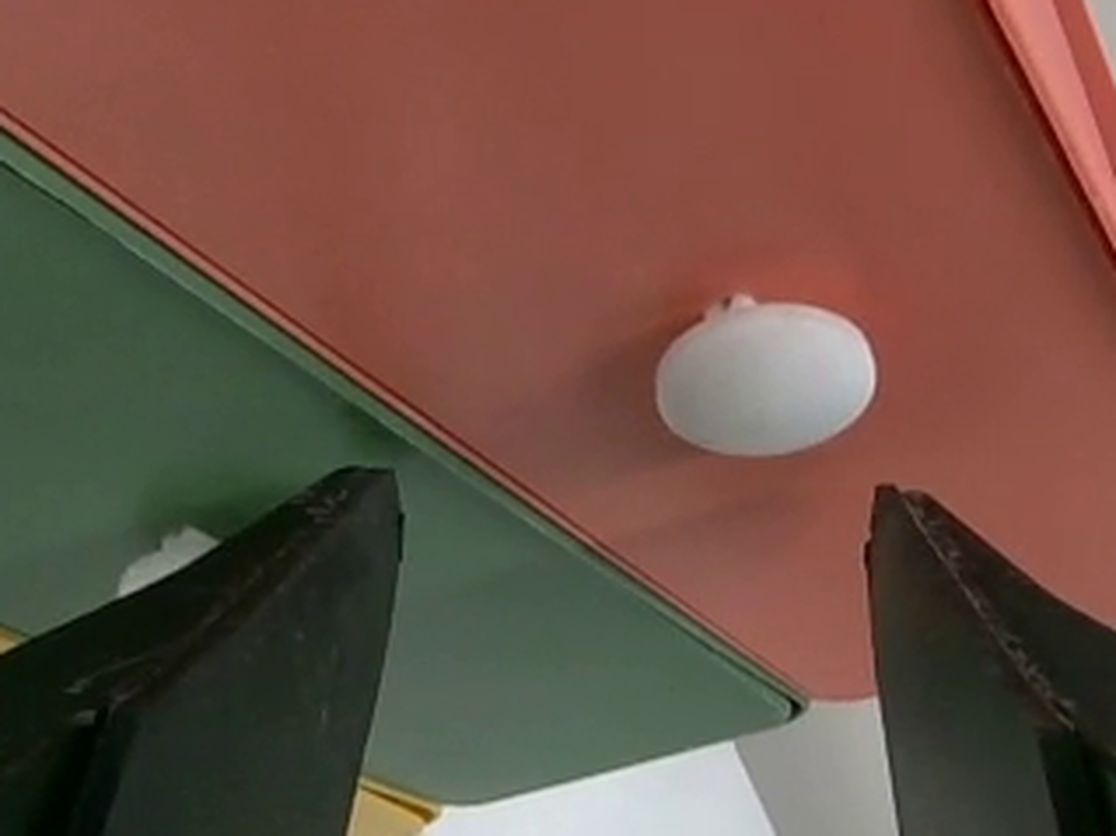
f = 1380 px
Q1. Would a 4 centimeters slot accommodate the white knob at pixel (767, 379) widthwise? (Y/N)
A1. Y

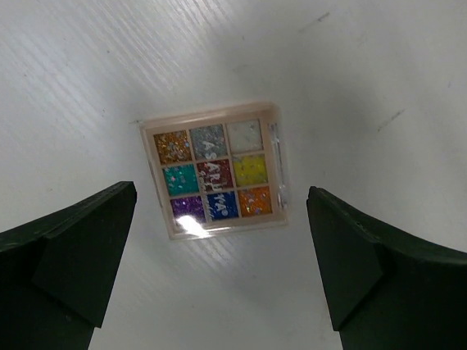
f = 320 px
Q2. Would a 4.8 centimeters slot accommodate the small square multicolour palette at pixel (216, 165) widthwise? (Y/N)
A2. N

